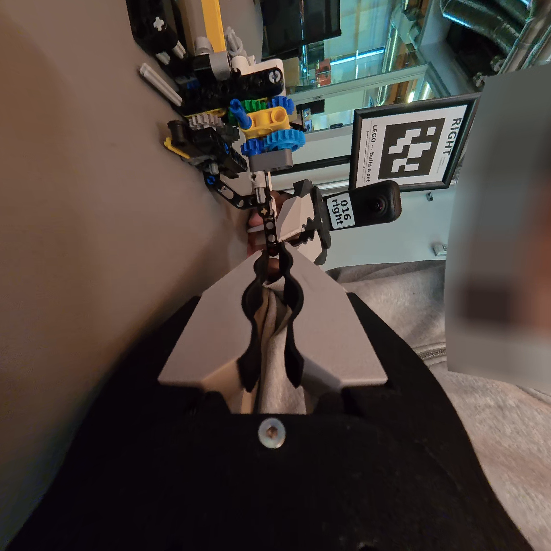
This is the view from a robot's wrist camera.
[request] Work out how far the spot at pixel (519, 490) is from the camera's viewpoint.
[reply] 19.5cm.
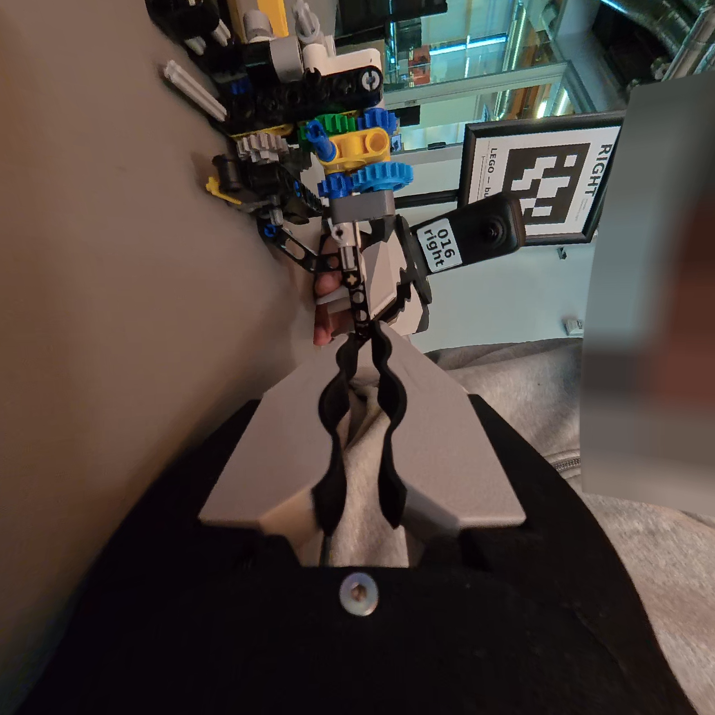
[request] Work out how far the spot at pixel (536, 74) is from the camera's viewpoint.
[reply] 314.6cm.
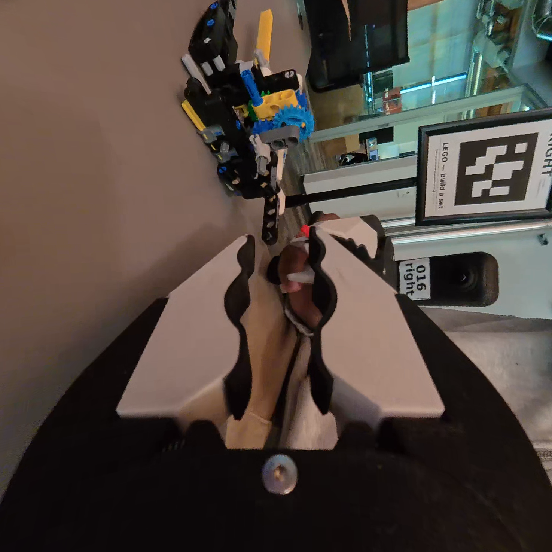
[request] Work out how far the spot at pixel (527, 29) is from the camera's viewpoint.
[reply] 307.1cm.
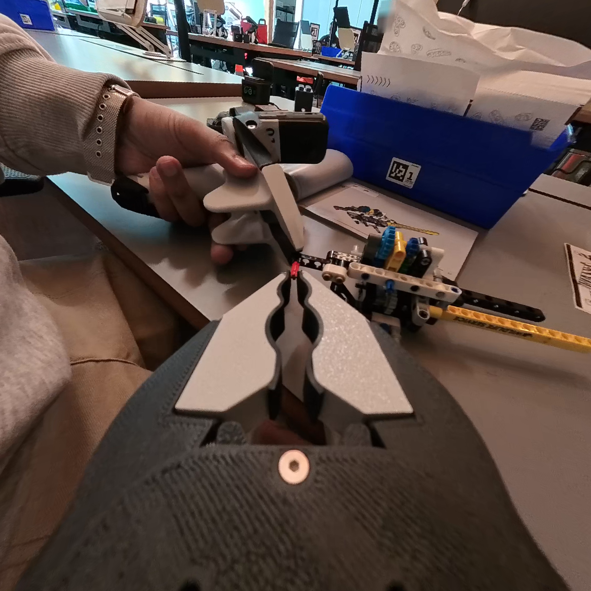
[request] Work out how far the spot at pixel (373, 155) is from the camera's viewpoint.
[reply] 35.2cm.
